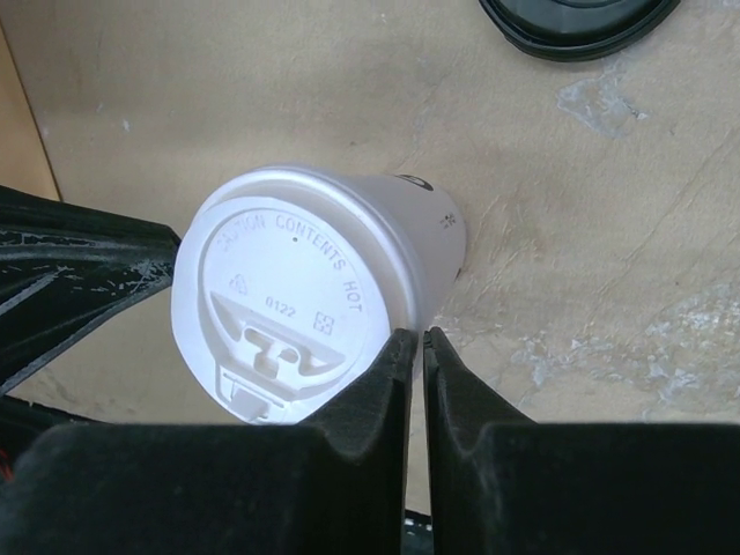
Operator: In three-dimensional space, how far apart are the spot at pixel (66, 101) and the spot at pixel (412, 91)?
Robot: That's roughly 0.231 m.
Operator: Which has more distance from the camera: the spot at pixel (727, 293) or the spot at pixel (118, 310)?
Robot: The spot at pixel (727, 293) is further.
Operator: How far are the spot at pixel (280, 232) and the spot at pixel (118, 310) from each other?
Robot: roughly 0.064 m
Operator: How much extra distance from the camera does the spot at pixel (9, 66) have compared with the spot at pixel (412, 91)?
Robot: 0.101 m more distance.
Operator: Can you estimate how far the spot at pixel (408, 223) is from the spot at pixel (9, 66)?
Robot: 0.302 m
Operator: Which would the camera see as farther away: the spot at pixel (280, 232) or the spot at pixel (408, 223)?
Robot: The spot at pixel (408, 223) is deeper.
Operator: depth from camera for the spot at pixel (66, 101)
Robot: 0.335 m, roughly.
